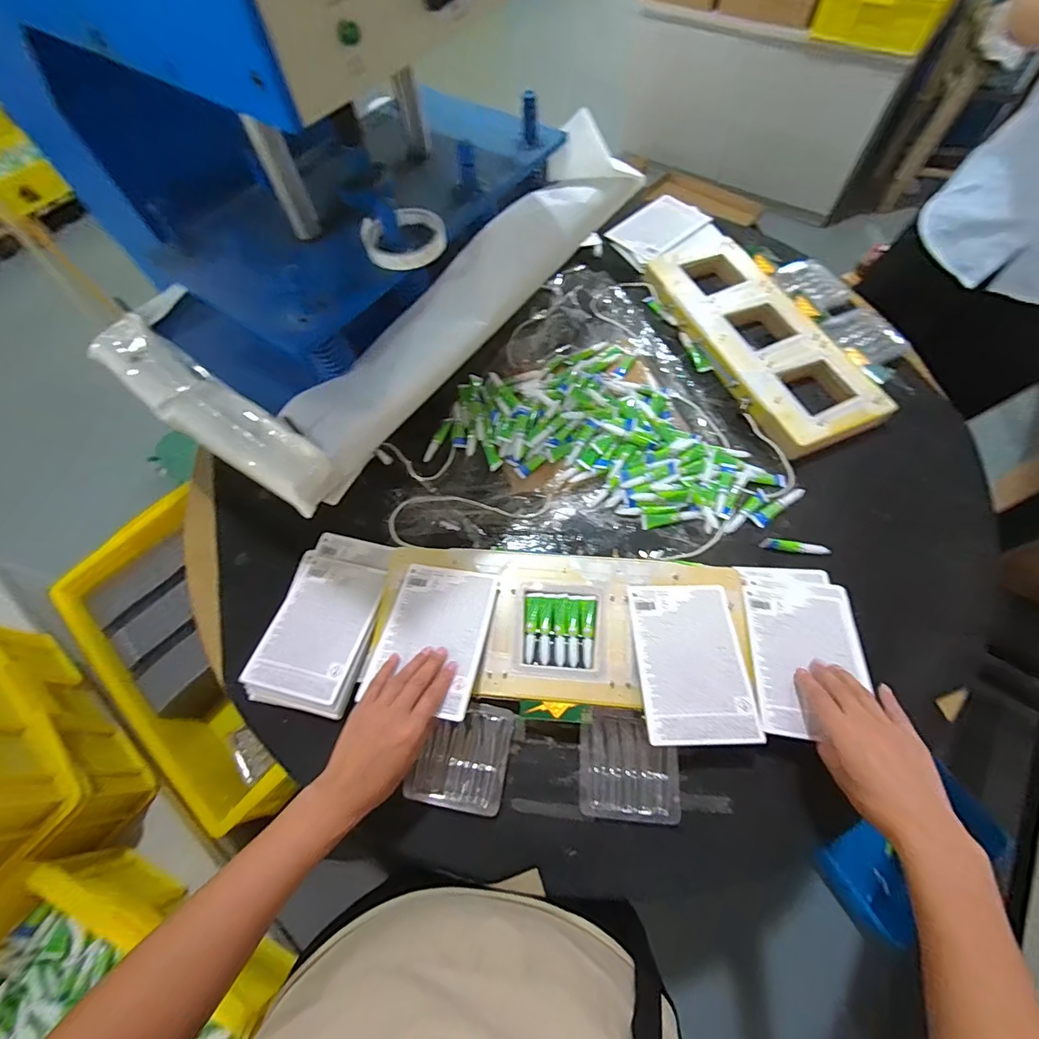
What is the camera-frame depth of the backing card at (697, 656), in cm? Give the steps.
Edges: (681, 586), (707, 746)
Actual span across the line of sight: about 17.8 cm
Span in the image = sqrt((707 - 681)^2 + (746 - 586)^2) = 162 px
Focal length: about 460 px
Distance = focal length * actual span / span in the image = 460 * 17.8 / 162 = 50.5 cm
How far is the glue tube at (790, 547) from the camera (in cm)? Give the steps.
Edges: (760, 542), (831, 553)
Actual span across the line of sight: about 9.2 cm
Span in the image = sqrt((831 - 760)^2 + (553 - 542)^2) = 72 px
Distance = focal length * actual span / span in the image = 460 * 9.2 / 72 = 58.8 cm
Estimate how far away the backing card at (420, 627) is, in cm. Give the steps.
Edges: (476, 572), (439, 719)
Actual span across the line of sight: about 16.9 cm
Span in the image = sqrt((476 - 439)^2 + (719 - 572)^2) = 152 px
Distance = focal length * actual span / span in the image = 460 * 16.9 / 152 = 51.1 cm
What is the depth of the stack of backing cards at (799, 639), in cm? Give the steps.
Edges: (781, 569), (808, 739)
Actual span across the line of sight: about 19.3 cm
Span in the image = sqrt((808 - 781)^2 + (739 - 569)^2) = 172 px
Distance = focal length * actual span / span in the image = 460 * 19.3 / 172 = 51.6 cm
